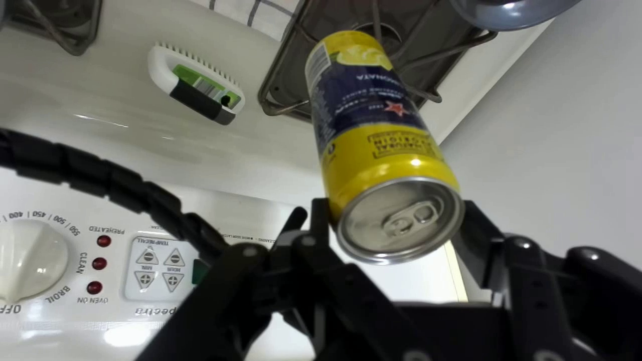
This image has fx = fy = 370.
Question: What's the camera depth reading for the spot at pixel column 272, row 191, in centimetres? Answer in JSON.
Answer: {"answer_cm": 49.6}

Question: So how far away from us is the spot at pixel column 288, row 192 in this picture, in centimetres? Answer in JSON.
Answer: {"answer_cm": 51.3}

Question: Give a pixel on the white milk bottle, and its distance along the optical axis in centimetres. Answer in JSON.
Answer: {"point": null, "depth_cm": null}

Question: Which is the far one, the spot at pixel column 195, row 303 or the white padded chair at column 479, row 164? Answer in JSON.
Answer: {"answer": null}

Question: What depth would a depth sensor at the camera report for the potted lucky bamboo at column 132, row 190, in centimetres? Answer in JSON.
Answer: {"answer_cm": null}

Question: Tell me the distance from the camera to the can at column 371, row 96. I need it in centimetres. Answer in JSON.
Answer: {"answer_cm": 16.1}

